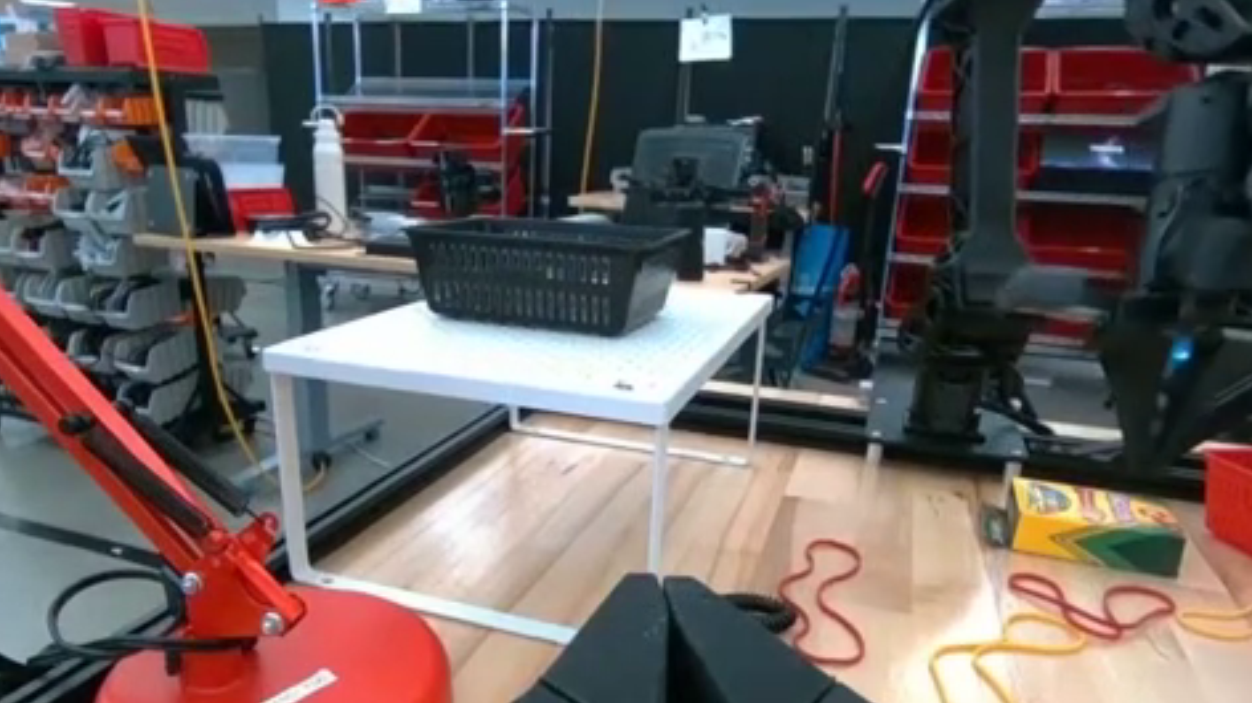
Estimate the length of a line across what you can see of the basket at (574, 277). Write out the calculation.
True size ~ 15.2 cm
Edges: (420, 267), (669, 284)
Apparent size = sqrt((669 - 420)**2 + (284 - 267)**2) = 250 px
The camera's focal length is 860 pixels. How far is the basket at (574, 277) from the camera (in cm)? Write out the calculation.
Distance = focal length * true size / apparent size = 860 * 15.2 / 250 = 52.3 cm
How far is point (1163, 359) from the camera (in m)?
0.452
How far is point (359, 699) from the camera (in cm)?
35.1
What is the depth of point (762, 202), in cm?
238.4
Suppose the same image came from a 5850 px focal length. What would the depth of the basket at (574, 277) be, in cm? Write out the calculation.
Distance = focal length * true size / apparent size = 5850 * 15.2 / 250 = 355.7 cm
